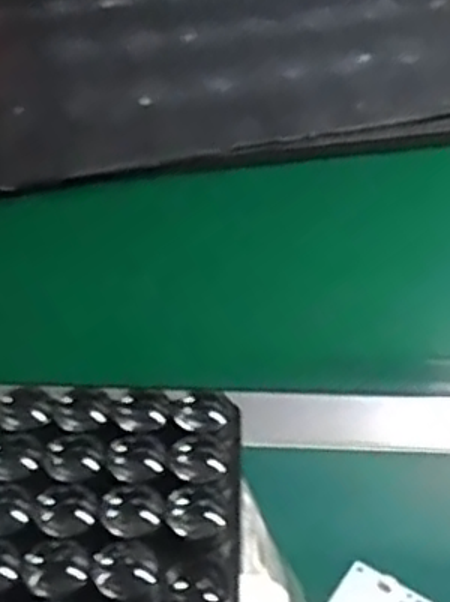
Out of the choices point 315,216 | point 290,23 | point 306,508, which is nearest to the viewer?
point 306,508

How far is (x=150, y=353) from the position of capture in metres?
0.788

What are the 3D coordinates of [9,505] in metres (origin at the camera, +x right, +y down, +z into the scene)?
(-0.078, 0.074, 0.323)

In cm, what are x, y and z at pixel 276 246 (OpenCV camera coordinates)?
(4.1, -4.2, 74.0)

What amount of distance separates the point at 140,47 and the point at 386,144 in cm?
24.0

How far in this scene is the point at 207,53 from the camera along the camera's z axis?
0.824 metres

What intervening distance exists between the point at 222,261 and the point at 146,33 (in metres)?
0.227

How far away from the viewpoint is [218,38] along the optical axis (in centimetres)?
84.0

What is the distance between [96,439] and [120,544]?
48mm

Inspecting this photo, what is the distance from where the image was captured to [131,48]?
0.817m

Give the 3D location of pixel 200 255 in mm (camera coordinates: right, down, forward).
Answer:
(-21, -36, 769)

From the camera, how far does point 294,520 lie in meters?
0.511

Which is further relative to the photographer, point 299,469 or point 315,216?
point 315,216

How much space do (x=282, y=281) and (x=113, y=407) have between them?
1.310ft

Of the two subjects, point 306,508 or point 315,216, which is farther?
point 315,216

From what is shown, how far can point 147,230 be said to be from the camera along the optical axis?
78.3 centimetres

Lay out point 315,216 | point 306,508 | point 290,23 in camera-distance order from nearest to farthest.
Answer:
point 306,508 → point 315,216 → point 290,23

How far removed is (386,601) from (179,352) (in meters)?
0.365

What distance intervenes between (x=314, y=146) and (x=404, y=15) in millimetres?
222

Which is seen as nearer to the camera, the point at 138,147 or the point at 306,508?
the point at 306,508

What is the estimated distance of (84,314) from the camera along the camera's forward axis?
0.803m

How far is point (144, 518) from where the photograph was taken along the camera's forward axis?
1.044 feet

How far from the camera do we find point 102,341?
2.624 ft
